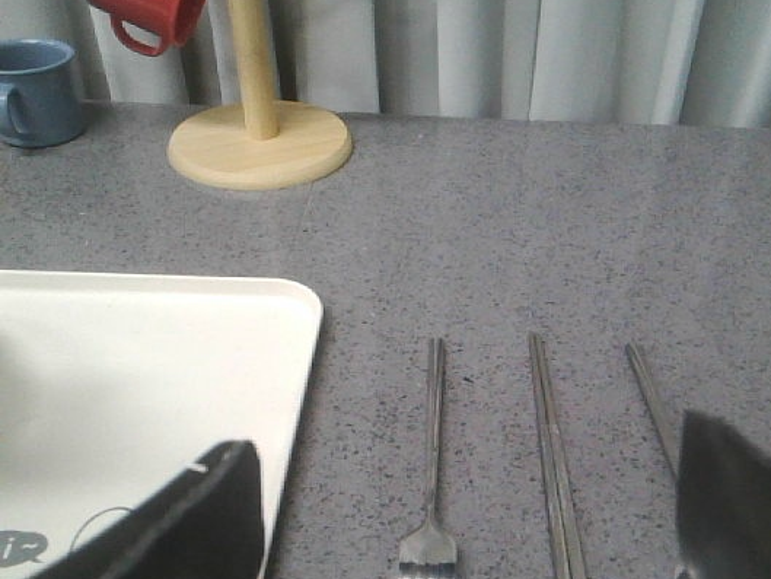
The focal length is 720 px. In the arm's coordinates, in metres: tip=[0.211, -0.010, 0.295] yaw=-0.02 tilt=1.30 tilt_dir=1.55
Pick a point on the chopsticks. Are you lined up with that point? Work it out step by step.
Chopsticks: at (557, 499)
Spot straight below the gripper: below the image
Offset right in the image ≈ 0.040 m
Offset up in the image ≈ 0.139 m
Image right, in the arm's axes = (cos(yaw), sin(yaw)) = (cos(-0.02), sin(-0.02)) = (1.000, -0.020)
Image up, in the arm's axes = (-sin(yaw), cos(yaw)) = (0.020, 1.000)
Move = offset right × image right + offset up × image up = 0.040 × (1.000, -0.020) + 0.139 × (0.020, 1.000) = (0.043, 0.138) m
New position = tip + move = (0.211, -0.010) + (0.043, 0.138) = (0.254, 0.128) m
Length of the move = √(0.043² + 0.138²) = 0.145 m
Lined up (within 0.02 m)? 0.145 ≥ 0.02, so no
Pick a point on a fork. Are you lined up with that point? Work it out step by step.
Fork: at (433, 455)
Spot straight below the gripper: below the image
Offset right in the image ≈ -0.018 m
Offset up in the image ≈ 0.164 m
Image right, in the arm's axes = (cos(yaw), sin(yaw)) = (cos(-0.02), sin(-0.02)) = (1.000, -0.020)
Image up, in the arm's axes = (-sin(yaw), cos(yaw)) = (0.020, 1.000)
Move = offset right × image right + offset up × image up = -0.018 × (1.000, -0.020) + 0.164 × (0.020, 1.000) = (-0.015, 0.164) m
New position = tip + move = (0.211, -0.010) + (-0.015, 0.164) = (0.196, 0.154) m
Length of the move = √((-0.015)² + 0.164²) = 0.165 m
Lined up (within 0.02 m)? 0.165 ≥ 0.02, so no
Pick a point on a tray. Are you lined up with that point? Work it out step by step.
Tray: at (147, 368)
Spot straight below the gripper: below the image
Offset right in the image ≈ -0.176 m
Offset up in the image ≈ 0.219 m
Image right, in the arm's axes = (cos(yaw), sin(yaw)) = (cos(-0.02), sin(-0.02)) = (1.000, -0.020)
Image up, in the arm's axes = (-sin(yaw), cos(yaw)) = (0.020, 1.000)
Move = offset right × image right + offset up × image up = -0.176 × (1.000, -0.020) + 0.219 × (0.020, 1.000) = (-0.172, 0.223) m
New position = tip + move = (0.211, -0.010) + (-0.172, 0.223) = (0.039, 0.213) m
Length of the move = √((-0.172)² + 0.223²) = 0.282 m
Lined up (within 0.02 m)? 0.282 ≥ 0.02, so no
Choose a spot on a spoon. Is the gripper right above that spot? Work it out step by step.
Spoon: at (655, 397)
Spot straight below the gripper: below the image
Offset right in the image ≈ 0.102 m
Offset up in the image ≈ 0.209 m
Image right, in the arm's axes = (cos(yaw), sin(yaw)) = (cos(-0.02), sin(-0.02)) = (1.000, -0.020)
Image up, in the arm's axes = (-sin(yaw), cos(yaw)) = (0.020, 1.000)
Move = offset right × image right + offset up × image up = 0.102 × (1.000, -0.020) + 0.209 × (0.020, 1.000) = (0.106, 0.207) m
New position = tip + move = (0.211, -0.010) + (0.106, 0.207) = (0.317, 0.197) m
Length of the move = √(0.106² + 0.207²) = 0.233 m
Lined up (within 0.02 m)? 0.233 ≥ 0.02, so no
